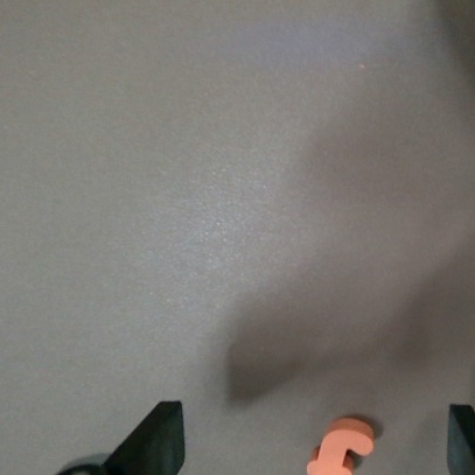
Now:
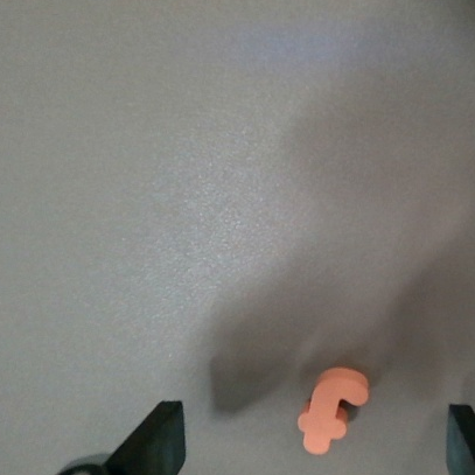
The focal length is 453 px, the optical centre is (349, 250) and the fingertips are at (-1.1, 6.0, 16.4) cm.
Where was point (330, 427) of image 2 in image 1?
[337, 474]
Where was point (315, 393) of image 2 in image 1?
[324, 442]
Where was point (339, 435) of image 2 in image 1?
out of view
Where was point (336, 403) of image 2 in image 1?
[343, 452]
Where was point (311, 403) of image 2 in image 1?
[319, 450]
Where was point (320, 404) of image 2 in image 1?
[328, 453]
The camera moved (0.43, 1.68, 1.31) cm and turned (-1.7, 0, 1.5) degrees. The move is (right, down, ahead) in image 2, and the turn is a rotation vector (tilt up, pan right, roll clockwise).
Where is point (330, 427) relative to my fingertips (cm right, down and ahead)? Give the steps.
Same point in image 1: (337, 474)
Lens distortion: small
Without the rotation = (337, 474) rotated by (1.7, 0, -1.5) degrees = (343, 458)
Shift in y = 458 - 427 = 31 px
Pixels from centre = 458 - 250 = 208 px
Depth = (focal length * move down - pixels from centre * move ahead) / shift = (453 * 1.68 - 208 * 1.31) / 31 = (761.04 - 272.48) / 31 = 488.56 / 31 = 15.8 cm
Right of the camera = (x - centre x) * depth / focal length = (330 - 349) * 15.8 / 453 = -0.7 cm
Down from the camera = (y - centre y) * depth / focal length = (427 - 250) * 15.8 / 453 = 6.2 cm
From the fingertips = (right, down, depth) - fingertips = (-0.7, 6.2, 15.8) - (-1.1, 6.0, 16.4) = (0.4, 0.2, -0.6) cm
Would closing now pinch that exact spot? yes
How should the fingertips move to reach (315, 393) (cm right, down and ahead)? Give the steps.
Same point in image 1: (324, 442)
Lens distortion: small
Without the rotation = (324, 442) rotated by (1.7, 0, -1.5) degrees = (329, 427)
Shift in y = 427 - 393 = 34 px
Pixels from centre = 427 - 250 = 177 px
Depth = (focal length * move down - pixels from centre * move ahead) / shift = (453 * 1.68 - 177 * 1.31) / 34 = (761.04 - 231.87) / 34 = 529.17 / 34 = 15.6 cm
Right of the camera = (x - centre x) * depth / focal length = (315 - 349) * 15.6 / 453 = -1.2 cm
Down from the camera = (y - centre y) * depth / focal length = (393 - 250) * 15.6 / 453 = 4.9 cm
From the fingertips = (right, down, depth) - fingertips = (-1.2, 4.9, 15.6) - (-1.1, 6.0, 16.4) = (-0.1, -1.1, -0.8) cm
Would closing now pinch that exact spot? maybe
